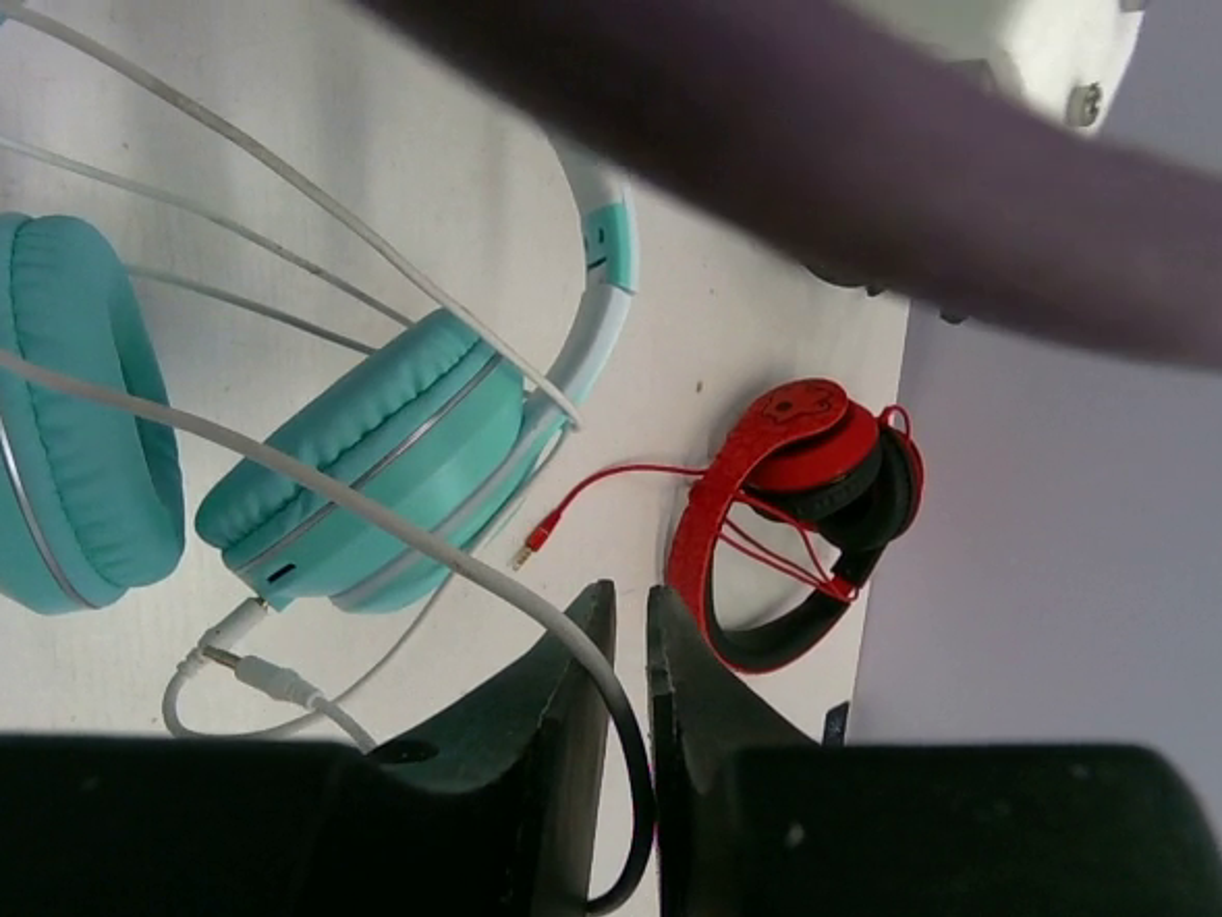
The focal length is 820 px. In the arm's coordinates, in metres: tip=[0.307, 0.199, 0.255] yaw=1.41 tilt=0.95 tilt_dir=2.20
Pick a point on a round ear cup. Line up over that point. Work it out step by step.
Round ear cup: pixel (90, 476)
Spot straight below the gripper: (430, 518)
Error right in the image ≈ -0.063 m
Error up in the image ≈ 0.015 m
Image right, in the arm's axes = (cos(yaw), sin(yaw)) = (cos(1.41), sin(1.41)) = (0.160, 0.987)
Image up, in the arm's axes = (-sin(yaw), cos(yaw)) = (-0.987, 0.160)
Move = error right * image right + error up * image up = -0.063 * (0.160, 0.987) + 0.015 * (-0.987, 0.160) = (-0.025, -0.060) m
Target = tip + move = (0.307, 0.199) + (-0.025, -0.060) = (0.282, 0.139) m
Distance to move = sqrt((-0.025)^2 + (-0.060)^2) = 0.065 m
Lined up to begin with (within 0.02 m)? 0.065 >= 0.02, so no
